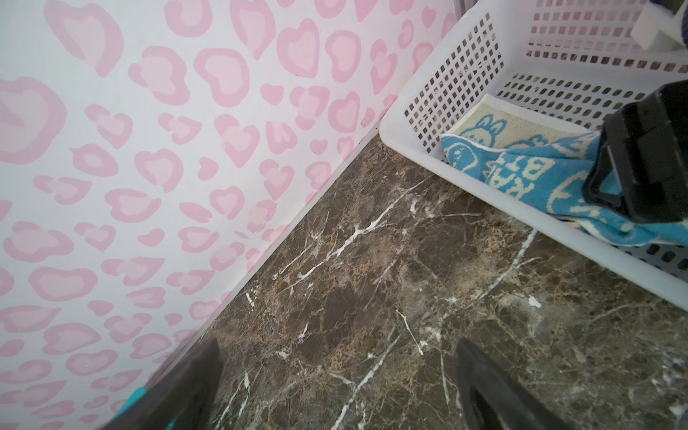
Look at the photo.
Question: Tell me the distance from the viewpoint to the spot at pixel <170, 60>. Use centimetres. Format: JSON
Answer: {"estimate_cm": 30.8}

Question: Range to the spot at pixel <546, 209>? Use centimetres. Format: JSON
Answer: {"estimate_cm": 24.8}

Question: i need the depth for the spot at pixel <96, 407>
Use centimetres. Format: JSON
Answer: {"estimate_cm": 52.9}

